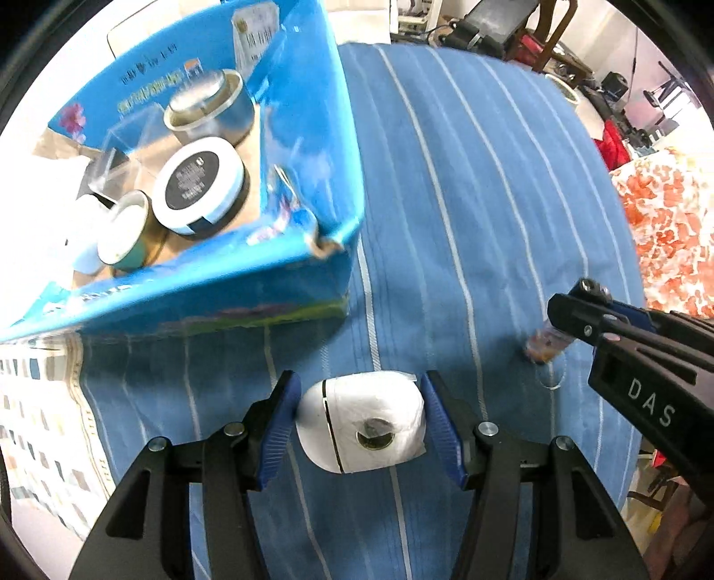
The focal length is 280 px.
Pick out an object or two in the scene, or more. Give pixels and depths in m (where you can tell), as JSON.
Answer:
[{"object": "black label", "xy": [198, 183], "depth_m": 0.160}, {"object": "silver tin", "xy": [209, 107], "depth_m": 0.144}, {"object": "open blue cardboard box", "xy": [308, 111]}, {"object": "bottle", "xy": [546, 345]}, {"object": "white rounded case", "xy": [361, 424], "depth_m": 0.106}, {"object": "blue striped tablecloth", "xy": [468, 200], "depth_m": 0.205}]

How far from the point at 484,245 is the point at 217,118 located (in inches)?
9.21

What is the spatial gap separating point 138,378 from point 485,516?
0.853 ft

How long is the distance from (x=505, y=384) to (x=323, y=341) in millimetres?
146

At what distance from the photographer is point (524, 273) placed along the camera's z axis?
199 millimetres

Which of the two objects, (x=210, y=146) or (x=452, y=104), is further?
(x=452, y=104)

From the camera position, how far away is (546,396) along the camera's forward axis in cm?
18.7

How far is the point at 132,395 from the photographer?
17.3 centimetres

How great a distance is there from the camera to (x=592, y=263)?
0.666 feet

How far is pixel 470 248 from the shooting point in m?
0.200

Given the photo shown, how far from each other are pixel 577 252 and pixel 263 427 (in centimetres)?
29.3

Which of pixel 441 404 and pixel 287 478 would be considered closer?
pixel 441 404

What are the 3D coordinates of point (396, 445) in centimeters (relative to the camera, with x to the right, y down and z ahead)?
(1.6, 6.0, 10.5)

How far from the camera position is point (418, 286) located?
19.5 centimetres

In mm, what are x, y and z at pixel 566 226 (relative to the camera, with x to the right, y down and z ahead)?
(207, -79, 207)

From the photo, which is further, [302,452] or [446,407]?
[302,452]

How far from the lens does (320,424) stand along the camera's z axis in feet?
0.352

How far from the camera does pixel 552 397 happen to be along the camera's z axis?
18.7 cm
